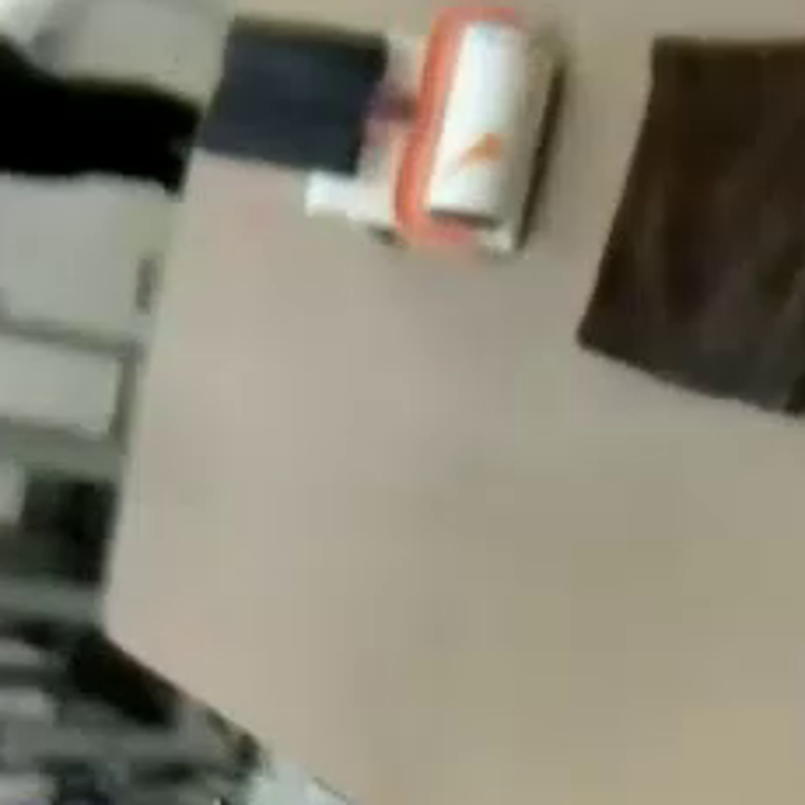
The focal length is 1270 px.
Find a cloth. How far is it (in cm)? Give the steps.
Position in the image: (775, 162)
Edge pixels: (718, 394), (797, 42)
Size in pixels = √((797 − 718)² + (394 − 42)²) = 361 px
Physical size ≈ 16.5 cm
Depth = focal length × physical size ÷ size in pixels = 1270 × 16.5 ÷ 361 = 58.0 cm
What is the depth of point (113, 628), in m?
1.016
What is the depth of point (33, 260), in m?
4.335
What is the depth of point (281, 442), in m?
0.847
